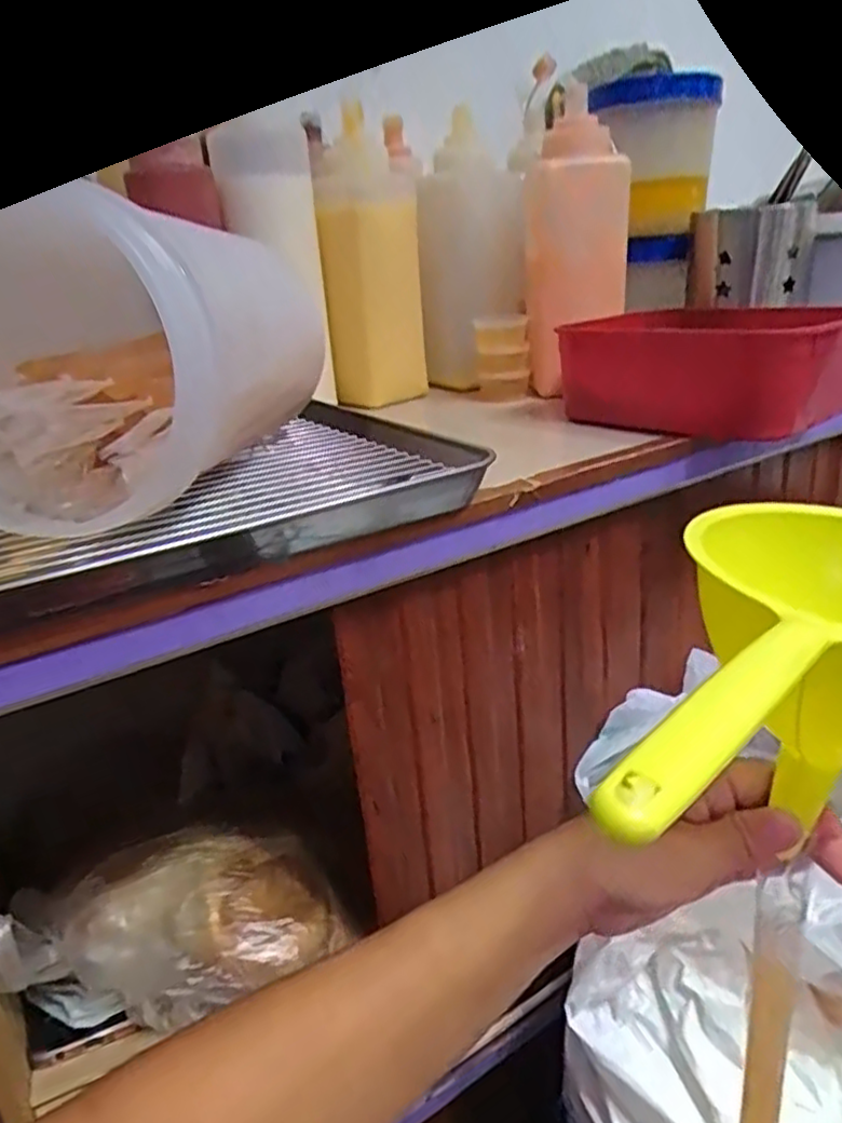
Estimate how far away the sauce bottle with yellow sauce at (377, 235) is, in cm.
66.1
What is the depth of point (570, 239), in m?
0.61
